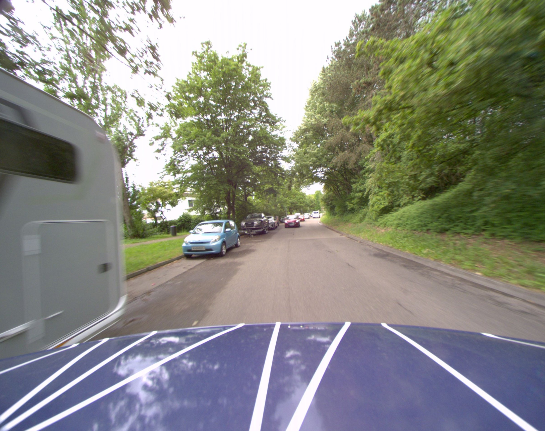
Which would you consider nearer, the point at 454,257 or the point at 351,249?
the point at 454,257

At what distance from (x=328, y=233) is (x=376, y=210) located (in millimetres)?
5557

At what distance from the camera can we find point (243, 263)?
7619mm

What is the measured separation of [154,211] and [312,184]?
2199cm

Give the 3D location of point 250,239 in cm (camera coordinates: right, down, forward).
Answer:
(-167, 181, 1549)

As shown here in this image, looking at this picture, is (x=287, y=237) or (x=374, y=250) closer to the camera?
(x=374, y=250)

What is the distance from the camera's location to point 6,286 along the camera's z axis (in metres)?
1.64

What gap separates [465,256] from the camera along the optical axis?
5.45 metres

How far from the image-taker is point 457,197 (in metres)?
8.43

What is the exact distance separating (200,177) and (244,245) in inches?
213

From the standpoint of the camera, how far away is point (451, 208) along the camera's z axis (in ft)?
25.1

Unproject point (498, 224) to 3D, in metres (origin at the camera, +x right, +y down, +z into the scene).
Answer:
(6.04, 0.25, 5.33)

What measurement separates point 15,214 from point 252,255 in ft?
25.3

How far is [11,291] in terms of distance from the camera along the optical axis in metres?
1.66

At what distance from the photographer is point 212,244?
27.4ft

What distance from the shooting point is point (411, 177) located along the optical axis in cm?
754

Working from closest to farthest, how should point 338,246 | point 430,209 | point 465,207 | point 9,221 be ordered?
point 9,221 < point 465,207 < point 430,209 < point 338,246

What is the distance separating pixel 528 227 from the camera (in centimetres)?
470

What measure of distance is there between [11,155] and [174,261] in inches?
284

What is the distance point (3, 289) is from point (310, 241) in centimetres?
1201

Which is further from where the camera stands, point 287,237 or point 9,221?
point 287,237

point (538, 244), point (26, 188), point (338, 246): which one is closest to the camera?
point (26, 188)

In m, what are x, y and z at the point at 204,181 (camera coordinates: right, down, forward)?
(-4.47, -2.20, 13.60)
